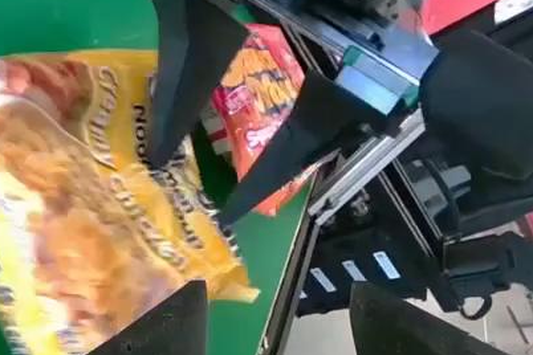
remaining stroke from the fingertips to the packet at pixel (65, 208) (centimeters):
4.1
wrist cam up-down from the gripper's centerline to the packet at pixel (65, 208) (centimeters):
up by 1.1
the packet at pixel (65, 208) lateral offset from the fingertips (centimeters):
left by 7.0
